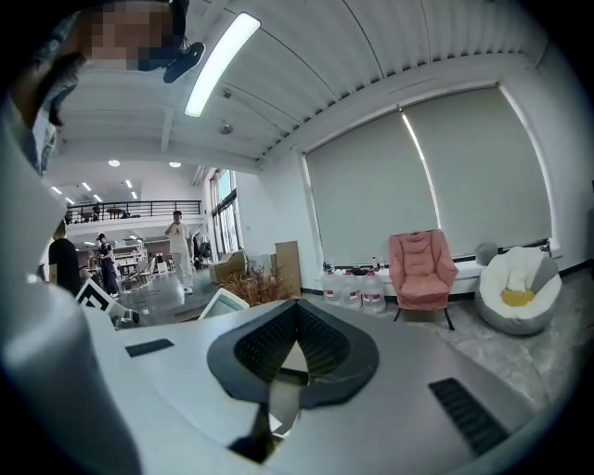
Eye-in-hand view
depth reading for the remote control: not in the image
more remote of the pink chair and point (265, 168): point (265, 168)
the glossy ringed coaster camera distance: not in view
